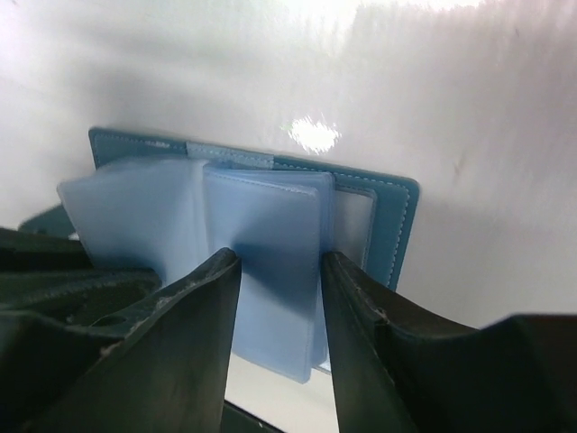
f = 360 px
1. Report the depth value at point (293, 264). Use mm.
Around 140mm
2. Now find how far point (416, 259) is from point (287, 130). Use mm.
Around 73mm
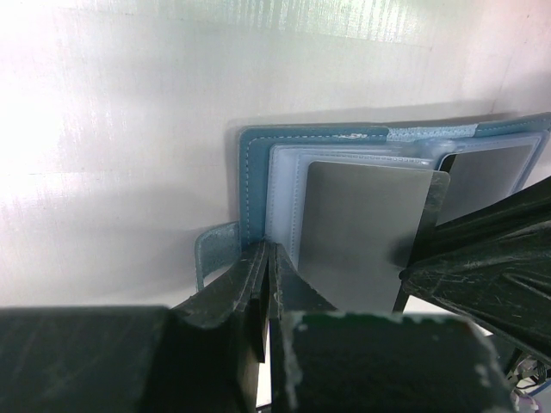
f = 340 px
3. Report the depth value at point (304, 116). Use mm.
Around 129mm
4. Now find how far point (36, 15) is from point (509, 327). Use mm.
Around 182mm
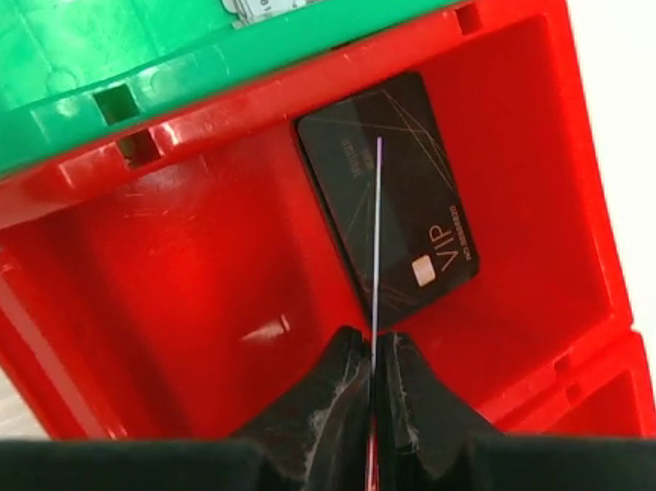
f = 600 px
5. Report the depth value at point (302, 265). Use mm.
Around 227mm
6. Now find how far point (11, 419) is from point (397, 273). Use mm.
Around 143mm
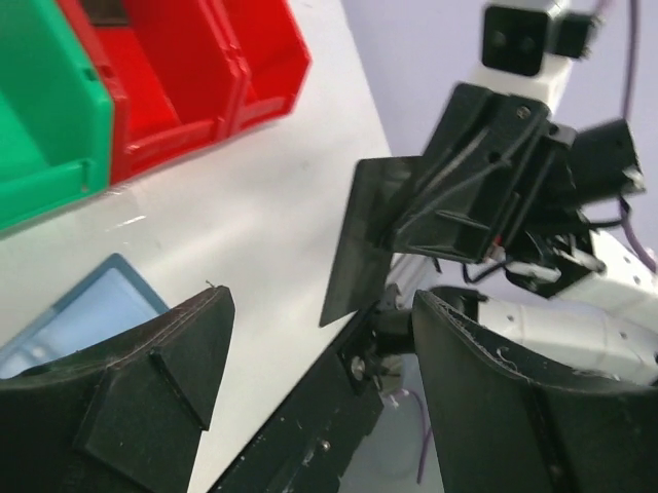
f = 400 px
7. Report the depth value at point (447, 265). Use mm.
Around 827mm
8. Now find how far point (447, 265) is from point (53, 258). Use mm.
Around 706mm
